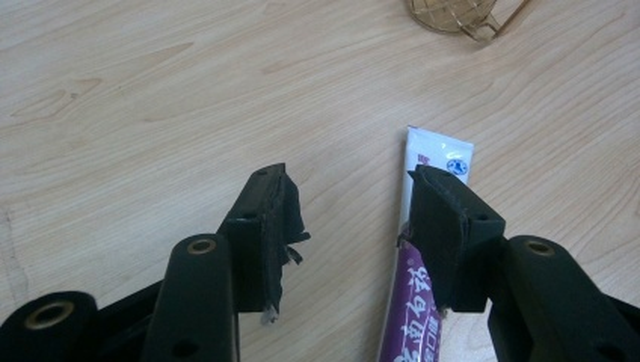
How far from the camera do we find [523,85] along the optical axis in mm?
251

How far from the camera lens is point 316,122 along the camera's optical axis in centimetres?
23.2

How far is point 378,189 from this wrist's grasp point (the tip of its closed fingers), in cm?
10.6

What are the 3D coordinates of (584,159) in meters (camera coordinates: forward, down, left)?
(0.227, -0.016, -0.185)

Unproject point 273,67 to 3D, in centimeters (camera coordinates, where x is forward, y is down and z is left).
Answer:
(25.0, -8.7, 3.5)

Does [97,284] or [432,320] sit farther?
[97,284]

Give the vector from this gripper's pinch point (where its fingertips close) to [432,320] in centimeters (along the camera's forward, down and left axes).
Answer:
(4.6, 6.6, -4.4)

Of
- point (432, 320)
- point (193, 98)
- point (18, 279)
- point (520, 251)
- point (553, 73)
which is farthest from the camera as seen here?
point (553, 73)

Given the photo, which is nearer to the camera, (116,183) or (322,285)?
(322,285)

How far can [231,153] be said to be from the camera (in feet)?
0.723

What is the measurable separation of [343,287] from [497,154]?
0.140 metres

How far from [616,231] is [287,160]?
0.215m

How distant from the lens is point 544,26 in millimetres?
278

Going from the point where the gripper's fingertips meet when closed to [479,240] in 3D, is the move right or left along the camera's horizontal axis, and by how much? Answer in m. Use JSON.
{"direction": "right", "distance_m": 0.026}

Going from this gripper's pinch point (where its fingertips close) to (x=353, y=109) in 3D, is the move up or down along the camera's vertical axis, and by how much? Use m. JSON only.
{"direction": "up", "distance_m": 0.054}

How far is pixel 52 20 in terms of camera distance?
261 mm

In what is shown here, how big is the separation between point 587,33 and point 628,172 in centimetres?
13.2

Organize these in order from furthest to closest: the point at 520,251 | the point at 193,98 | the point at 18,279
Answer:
1. the point at 193,98
2. the point at 18,279
3. the point at 520,251

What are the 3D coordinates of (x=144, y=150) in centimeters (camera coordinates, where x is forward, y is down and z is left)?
(21.9, -2.1, 11.8)

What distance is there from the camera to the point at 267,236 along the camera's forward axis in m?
0.078

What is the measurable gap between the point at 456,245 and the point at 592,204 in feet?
0.663

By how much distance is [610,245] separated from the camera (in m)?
0.202

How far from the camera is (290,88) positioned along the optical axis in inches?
9.56

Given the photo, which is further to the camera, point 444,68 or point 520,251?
point 444,68

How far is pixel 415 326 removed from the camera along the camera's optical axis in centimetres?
15.5

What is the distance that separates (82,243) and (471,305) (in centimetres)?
21.3

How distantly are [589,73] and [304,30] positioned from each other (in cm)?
23.0
